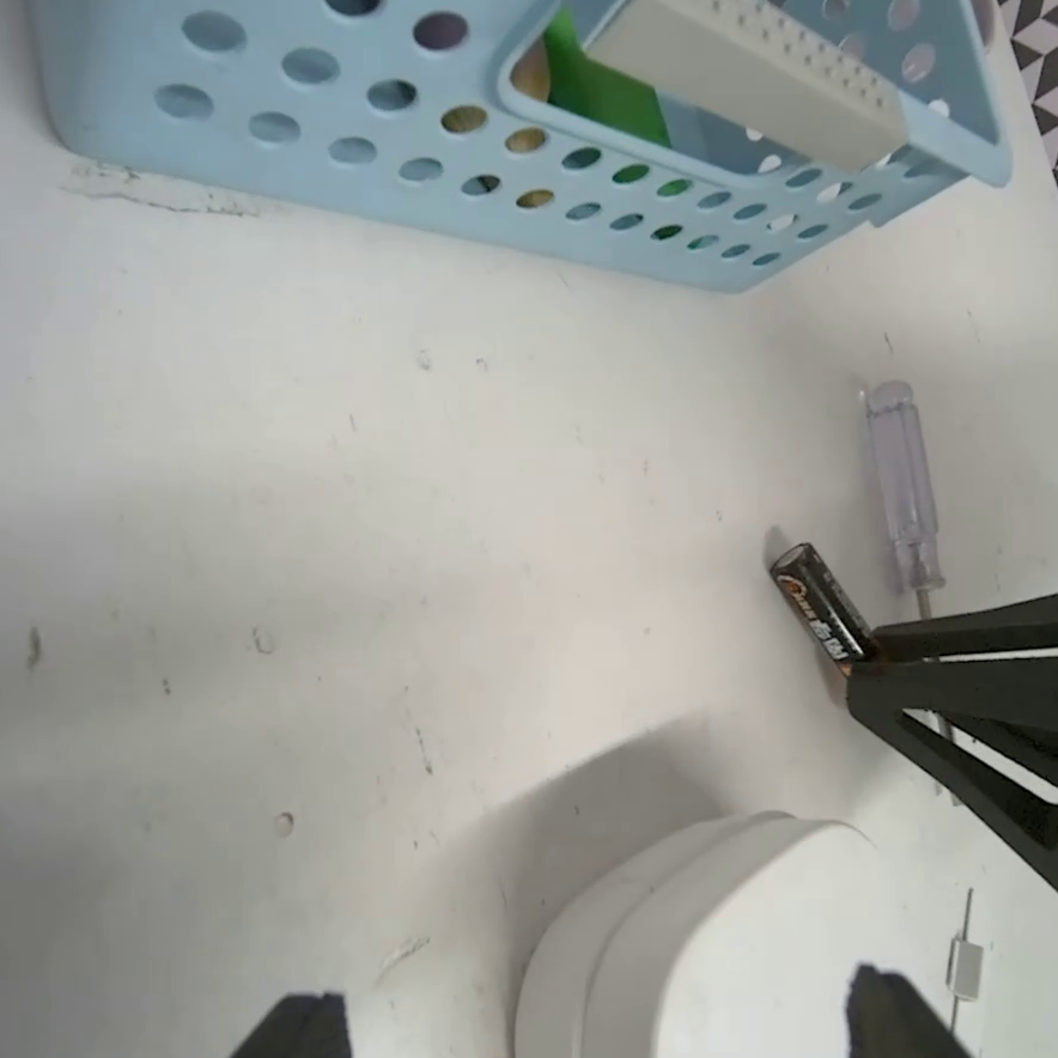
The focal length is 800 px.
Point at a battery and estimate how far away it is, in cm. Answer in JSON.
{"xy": [837, 628], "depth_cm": 24.1}
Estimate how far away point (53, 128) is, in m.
0.142
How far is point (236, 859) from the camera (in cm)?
13.4
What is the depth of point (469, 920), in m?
0.159
